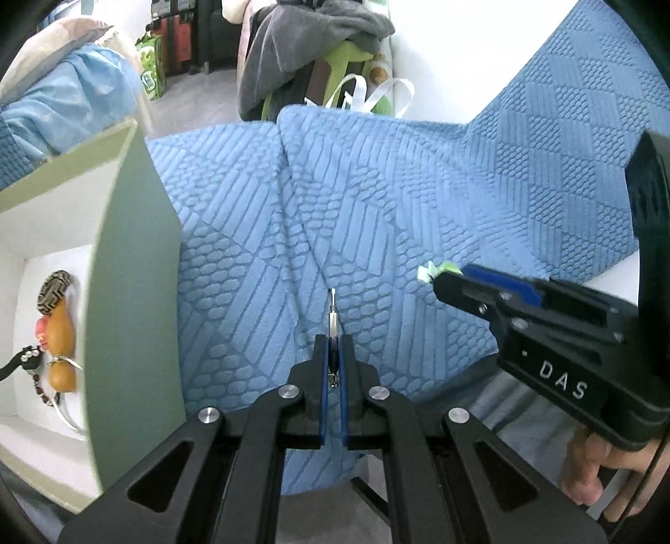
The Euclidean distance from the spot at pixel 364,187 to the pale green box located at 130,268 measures 21.6 centimetres.
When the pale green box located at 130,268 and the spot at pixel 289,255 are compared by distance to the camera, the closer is the pale green box located at 130,268.
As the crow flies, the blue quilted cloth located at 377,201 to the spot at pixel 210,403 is 22.6 centimetres.
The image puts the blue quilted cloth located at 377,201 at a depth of 24.4 centimetres.
